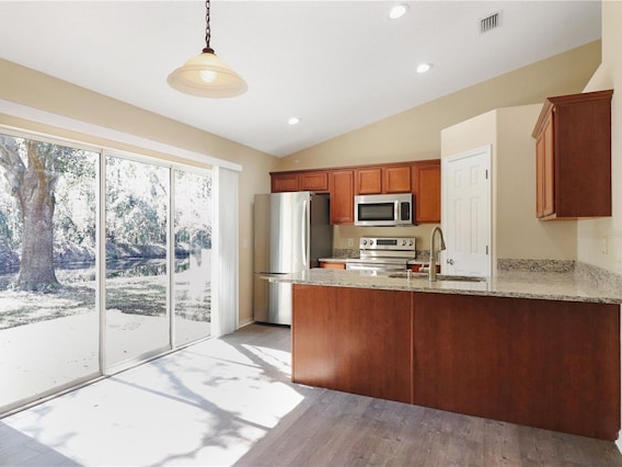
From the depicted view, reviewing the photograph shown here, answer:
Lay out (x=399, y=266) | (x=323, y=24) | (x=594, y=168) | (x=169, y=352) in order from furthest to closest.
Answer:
(x=399, y=266)
(x=169, y=352)
(x=323, y=24)
(x=594, y=168)

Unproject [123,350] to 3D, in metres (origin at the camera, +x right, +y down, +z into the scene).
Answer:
(-1.86, 1.15, 3.71)

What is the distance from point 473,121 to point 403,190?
1.25m

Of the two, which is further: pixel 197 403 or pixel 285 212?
pixel 285 212

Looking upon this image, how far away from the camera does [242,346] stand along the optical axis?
14.2 ft

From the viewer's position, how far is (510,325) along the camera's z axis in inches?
102

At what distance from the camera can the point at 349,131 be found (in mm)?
5750

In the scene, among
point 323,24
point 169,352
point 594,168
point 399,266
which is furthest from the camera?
point 399,266

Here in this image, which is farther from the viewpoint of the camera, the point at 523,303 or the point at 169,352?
the point at 169,352

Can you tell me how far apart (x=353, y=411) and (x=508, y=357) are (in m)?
1.13

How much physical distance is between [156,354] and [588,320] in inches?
151

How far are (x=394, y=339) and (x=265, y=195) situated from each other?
3.18m

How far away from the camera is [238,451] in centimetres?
224

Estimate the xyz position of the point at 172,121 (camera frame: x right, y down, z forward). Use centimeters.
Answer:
(-150, -122, 409)

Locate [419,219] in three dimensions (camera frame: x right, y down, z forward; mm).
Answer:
(1442, -182, 5099)

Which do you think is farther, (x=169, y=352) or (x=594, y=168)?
(x=169, y=352)

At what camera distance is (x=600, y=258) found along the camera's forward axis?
9.16 ft

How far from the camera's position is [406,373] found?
2.86 metres

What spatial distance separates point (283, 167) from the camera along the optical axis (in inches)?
245

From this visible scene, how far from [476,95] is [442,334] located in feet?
11.6

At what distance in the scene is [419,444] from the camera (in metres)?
2.32

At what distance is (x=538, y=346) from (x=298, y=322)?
175 centimetres

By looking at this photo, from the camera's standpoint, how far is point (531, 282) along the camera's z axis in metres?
2.84
